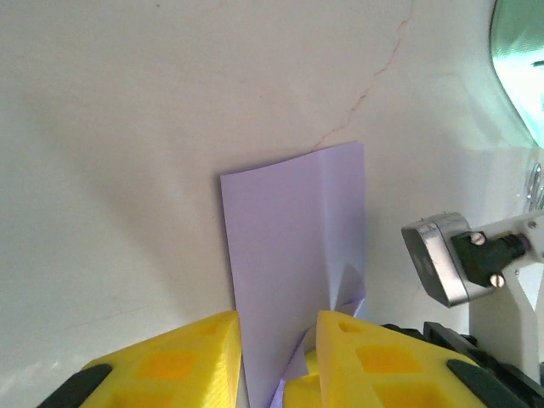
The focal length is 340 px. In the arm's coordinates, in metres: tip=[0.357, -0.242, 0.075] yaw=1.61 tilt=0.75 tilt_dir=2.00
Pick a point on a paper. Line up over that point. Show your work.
Paper: pixel (295, 212)
Spot straight below the gripper: (186, 269)
Offset right in the image ≈ 0.060 m
Offset up in the image ≈ 0.016 m
Image right, in the arm's axes = (cos(yaw), sin(yaw)) = (cos(1.61), sin(1.61)) = (-0.039, 0.999)
Image up, in the arm's axes = (-sin(yaw), cos(yaw)) = (-0.999, -0.039)
Move = offset right × image right + offset up × image up = 0.060 × (-0.039, 0.999) + 0.016 × (-0.999, -0.039) = (-0.018, 0.059) m
Target = tip + move = (0.357, -0.242) + (-0.018, 0.059) = (0.339, -0.183) m
Length of the move = √((-0.018)² + 0.059²) = 0.062 m
Lined up to begin with (within 0.02 m)? 0.062 ≥ 0.02, so no
